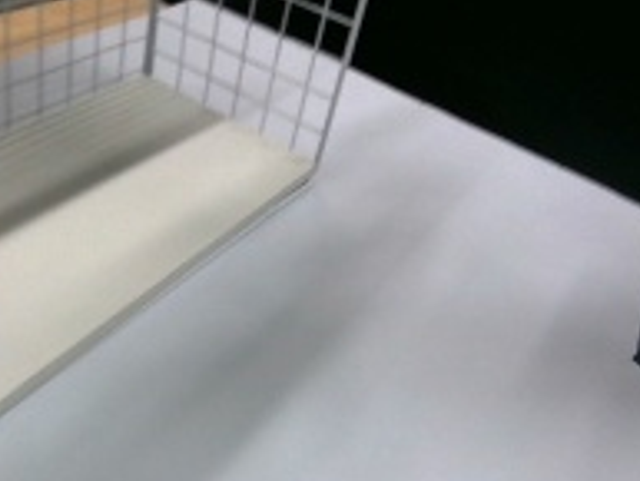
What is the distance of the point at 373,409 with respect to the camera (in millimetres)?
356

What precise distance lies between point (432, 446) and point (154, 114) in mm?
283

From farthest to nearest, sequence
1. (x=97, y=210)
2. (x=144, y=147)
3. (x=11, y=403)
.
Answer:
(x=144, y=147) > (x=97, y=210) > (x=11, y=403)

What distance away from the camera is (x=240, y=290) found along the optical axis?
1.296ft

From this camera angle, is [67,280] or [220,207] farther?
[220,207]

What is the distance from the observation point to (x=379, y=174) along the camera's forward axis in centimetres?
52.5

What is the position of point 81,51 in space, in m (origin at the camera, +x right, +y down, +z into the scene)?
(-0.191, -0.151, 0.554)

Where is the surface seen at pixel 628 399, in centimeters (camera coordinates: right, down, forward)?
(16.4, 8.5, 40.8)

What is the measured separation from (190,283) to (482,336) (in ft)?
0.55

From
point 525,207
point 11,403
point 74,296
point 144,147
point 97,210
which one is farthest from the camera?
point 525,207

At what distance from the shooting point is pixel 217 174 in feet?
1.48

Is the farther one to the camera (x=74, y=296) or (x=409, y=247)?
(x=409, y=247)

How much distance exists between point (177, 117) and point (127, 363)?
211 mm

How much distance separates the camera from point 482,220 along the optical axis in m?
0.51

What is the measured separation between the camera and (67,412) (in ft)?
1.01

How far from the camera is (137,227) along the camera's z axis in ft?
1.28

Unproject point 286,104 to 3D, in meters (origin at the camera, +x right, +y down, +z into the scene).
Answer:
(-0.027, -0.107, 0.563)

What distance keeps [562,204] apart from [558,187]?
0.02 m

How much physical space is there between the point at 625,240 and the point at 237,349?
318mm

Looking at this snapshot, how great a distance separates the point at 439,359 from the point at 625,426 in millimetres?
99

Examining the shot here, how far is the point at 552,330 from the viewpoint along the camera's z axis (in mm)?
438

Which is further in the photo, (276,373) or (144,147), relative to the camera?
(144,147)

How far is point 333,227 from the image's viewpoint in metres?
0.46
